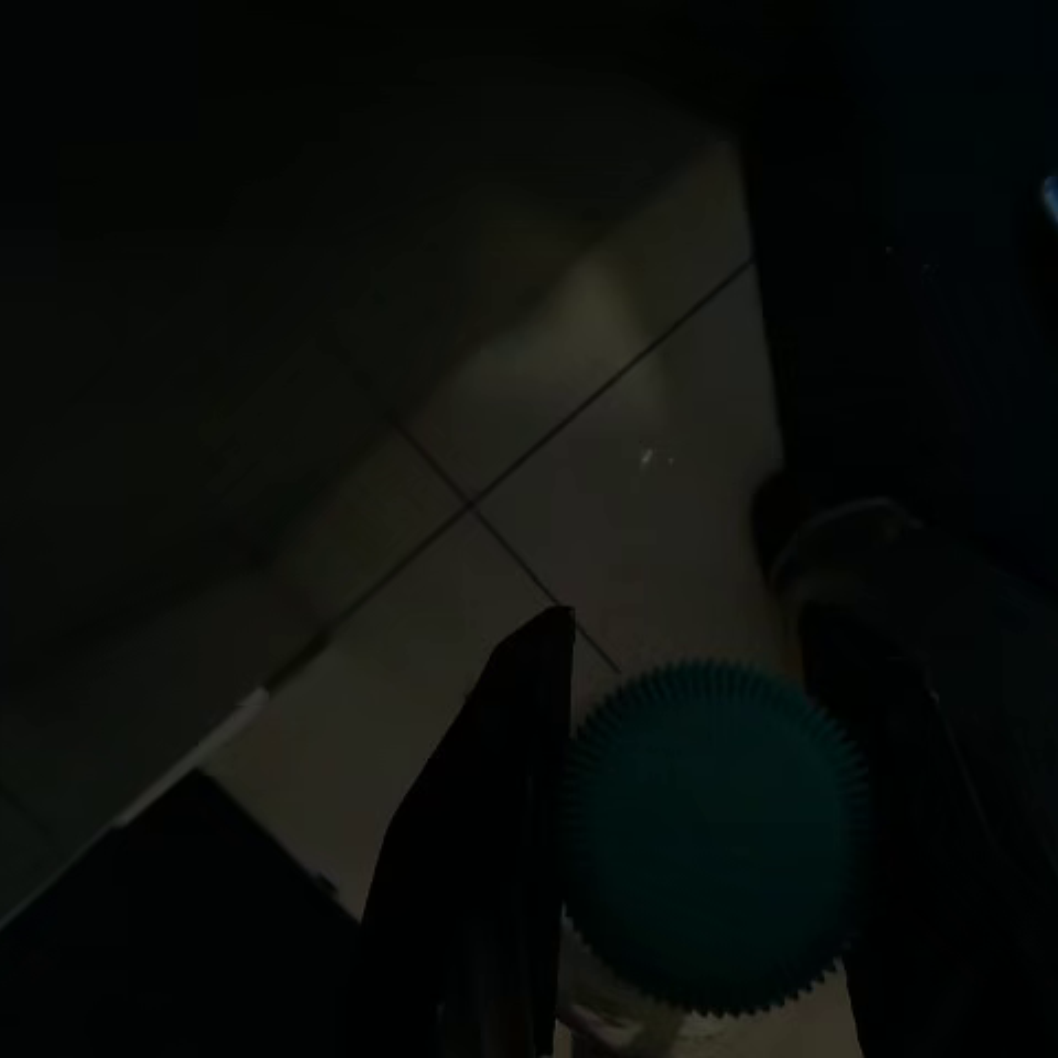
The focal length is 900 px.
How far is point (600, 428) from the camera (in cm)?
61.9
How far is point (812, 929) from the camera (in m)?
0.080
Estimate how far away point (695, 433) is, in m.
0.616
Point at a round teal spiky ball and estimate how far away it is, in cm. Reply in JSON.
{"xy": [715, 821], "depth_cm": 7.7}
